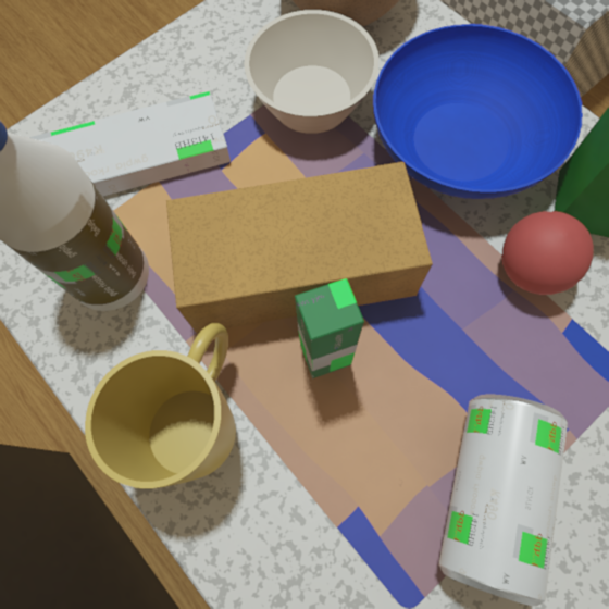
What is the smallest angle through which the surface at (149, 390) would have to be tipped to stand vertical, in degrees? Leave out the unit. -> 4
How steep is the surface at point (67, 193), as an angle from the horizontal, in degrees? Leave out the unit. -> 61
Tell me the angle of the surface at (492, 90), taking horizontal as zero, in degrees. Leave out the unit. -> 37
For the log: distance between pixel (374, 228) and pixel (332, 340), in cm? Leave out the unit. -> 10.7
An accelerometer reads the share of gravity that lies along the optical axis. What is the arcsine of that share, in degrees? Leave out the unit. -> 71
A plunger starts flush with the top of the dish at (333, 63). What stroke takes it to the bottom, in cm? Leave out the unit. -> 4.4
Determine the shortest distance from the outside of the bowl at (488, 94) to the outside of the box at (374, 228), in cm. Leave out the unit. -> 0.7
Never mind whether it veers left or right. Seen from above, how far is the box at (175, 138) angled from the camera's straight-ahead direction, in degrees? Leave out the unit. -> 76
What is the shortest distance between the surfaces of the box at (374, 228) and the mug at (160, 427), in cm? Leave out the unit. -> 1.6
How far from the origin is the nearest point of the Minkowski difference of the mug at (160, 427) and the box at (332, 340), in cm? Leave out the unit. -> 5.2
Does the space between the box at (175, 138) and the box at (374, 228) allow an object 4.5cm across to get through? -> yes
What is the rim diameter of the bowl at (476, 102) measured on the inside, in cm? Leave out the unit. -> 17.1
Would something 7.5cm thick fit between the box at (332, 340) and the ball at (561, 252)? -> yes
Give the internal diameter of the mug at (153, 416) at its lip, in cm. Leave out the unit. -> 7.5
